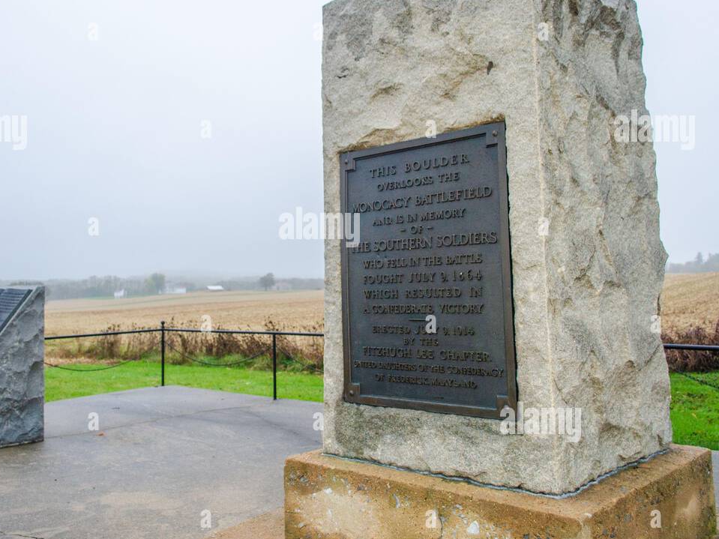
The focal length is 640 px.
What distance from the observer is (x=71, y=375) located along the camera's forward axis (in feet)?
46.1

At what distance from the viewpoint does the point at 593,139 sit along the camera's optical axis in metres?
3.58

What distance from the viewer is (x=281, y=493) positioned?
4.90m

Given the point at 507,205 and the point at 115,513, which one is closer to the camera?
the point at 507,205

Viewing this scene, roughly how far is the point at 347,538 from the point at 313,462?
0.44 meters

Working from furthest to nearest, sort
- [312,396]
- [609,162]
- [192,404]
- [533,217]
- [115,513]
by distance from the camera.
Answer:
[312,396] → [192,404] → [115,513] → [609,162] → [533,217]

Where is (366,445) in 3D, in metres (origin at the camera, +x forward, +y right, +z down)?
(3.68, 0.04, 1.01)

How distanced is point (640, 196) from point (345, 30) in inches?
80.9

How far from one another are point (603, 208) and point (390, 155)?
1193 millimetres

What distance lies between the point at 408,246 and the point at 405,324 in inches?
17.4

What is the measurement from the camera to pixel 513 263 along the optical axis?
3220mm

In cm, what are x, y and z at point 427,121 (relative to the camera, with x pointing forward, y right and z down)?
(354, 37, -81)

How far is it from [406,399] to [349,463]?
1.67 feet

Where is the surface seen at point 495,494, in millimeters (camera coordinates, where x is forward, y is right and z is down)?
(3119, 650, 1076)

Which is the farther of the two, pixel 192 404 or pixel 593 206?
pixel 192 404

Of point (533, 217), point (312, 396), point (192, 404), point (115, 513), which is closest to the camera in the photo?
point (533, 217)

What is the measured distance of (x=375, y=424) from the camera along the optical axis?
366cm

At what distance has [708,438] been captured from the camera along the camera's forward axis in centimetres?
716

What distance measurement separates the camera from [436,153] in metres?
3.52

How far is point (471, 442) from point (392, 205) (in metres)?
1.37

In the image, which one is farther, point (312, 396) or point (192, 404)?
point (312, 396)

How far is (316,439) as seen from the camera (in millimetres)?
6812

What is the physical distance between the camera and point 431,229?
3.54 metres
